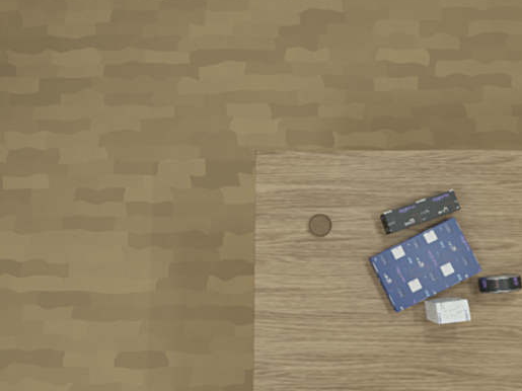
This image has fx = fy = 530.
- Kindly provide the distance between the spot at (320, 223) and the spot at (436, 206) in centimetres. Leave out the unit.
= 25.0
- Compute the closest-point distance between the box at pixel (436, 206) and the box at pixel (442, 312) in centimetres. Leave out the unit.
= 16.1
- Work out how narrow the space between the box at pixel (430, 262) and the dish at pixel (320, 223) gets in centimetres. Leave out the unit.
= 10.1
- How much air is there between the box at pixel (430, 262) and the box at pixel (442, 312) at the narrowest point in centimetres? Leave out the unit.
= 0.8
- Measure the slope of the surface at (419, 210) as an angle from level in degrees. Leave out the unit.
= 0
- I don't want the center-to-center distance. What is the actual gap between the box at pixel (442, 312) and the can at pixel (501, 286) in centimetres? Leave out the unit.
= 4.7
